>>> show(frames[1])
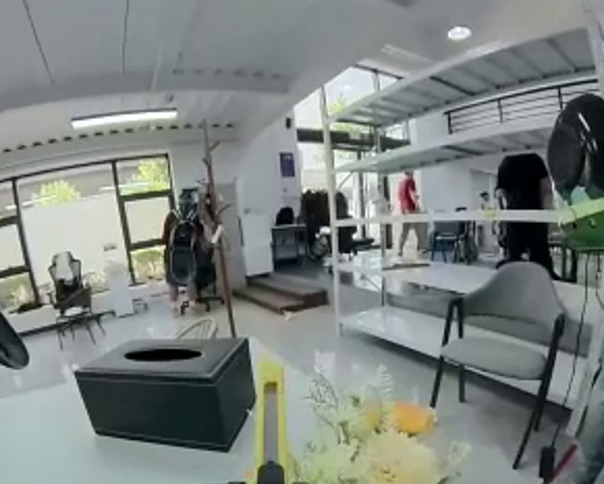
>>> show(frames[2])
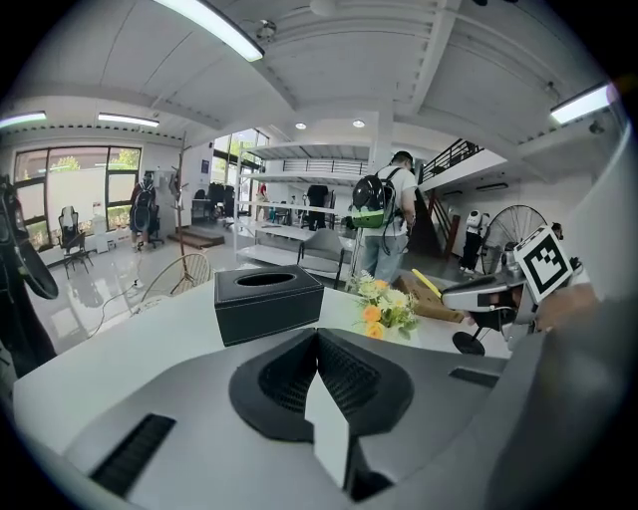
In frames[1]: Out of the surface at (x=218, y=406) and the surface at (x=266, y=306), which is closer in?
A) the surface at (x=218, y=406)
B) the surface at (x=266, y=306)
A

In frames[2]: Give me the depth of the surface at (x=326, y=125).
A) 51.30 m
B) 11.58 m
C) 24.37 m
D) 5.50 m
D

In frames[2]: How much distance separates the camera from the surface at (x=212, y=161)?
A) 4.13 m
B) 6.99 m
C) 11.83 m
A

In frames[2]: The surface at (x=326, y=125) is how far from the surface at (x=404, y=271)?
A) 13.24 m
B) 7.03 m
B

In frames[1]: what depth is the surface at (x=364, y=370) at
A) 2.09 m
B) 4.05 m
A

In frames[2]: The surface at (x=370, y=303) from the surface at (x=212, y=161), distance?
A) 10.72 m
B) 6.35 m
B

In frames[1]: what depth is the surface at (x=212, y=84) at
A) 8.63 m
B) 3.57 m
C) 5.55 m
B

